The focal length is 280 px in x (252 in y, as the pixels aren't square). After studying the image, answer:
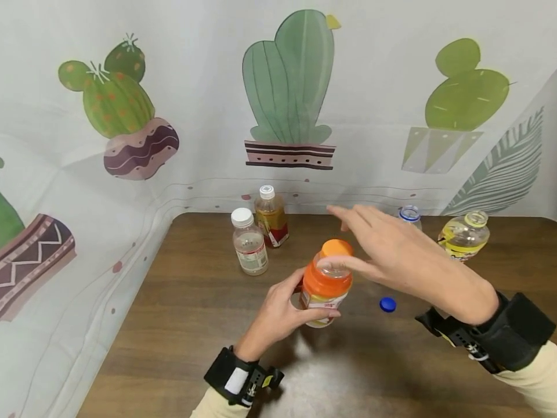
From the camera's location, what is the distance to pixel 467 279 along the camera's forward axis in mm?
261

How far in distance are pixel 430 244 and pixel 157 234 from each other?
2.017 feet

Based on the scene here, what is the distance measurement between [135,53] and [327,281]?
48.4 cm

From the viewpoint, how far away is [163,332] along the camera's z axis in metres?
0.549

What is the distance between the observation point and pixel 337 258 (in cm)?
31.6

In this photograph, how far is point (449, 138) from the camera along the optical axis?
0.525 m

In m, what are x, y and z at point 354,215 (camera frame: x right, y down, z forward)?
(0.088, 0.008, 0.321)

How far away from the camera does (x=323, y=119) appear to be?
520 mm

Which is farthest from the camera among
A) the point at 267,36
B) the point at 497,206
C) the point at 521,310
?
the point at 497,206

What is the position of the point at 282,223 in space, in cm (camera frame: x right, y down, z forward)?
(1.0, 3.7, 64.1)

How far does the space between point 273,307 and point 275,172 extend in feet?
1.125

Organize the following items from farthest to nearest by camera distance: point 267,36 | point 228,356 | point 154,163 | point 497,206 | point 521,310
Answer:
1. point 497,206
2. point 154,163
3. point 267,36
4. point 228,356
5. point 521,310

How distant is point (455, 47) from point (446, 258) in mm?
352

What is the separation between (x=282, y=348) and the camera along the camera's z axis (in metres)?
0.518

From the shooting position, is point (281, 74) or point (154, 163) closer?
point (281, 74)

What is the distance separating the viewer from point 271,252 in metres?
0.680

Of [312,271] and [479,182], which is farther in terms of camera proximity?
[479,182]

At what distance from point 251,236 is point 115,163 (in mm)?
301

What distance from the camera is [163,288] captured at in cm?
61.5

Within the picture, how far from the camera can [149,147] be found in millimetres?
559

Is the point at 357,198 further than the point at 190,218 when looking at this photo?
No

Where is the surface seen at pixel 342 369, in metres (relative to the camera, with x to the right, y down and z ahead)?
(0.112, 0.311, 0.485)

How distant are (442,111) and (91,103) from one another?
0.589 meters
